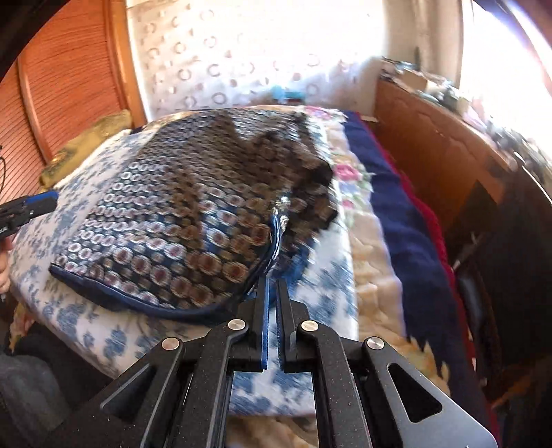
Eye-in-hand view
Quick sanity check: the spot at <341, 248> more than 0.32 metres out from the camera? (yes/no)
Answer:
no
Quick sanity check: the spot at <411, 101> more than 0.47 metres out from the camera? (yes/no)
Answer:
yes
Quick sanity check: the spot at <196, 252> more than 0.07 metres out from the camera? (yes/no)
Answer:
yes
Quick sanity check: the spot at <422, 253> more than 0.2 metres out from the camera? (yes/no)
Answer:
yes
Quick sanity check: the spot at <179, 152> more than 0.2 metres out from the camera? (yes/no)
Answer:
yes
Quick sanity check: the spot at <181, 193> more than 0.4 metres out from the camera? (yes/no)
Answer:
no
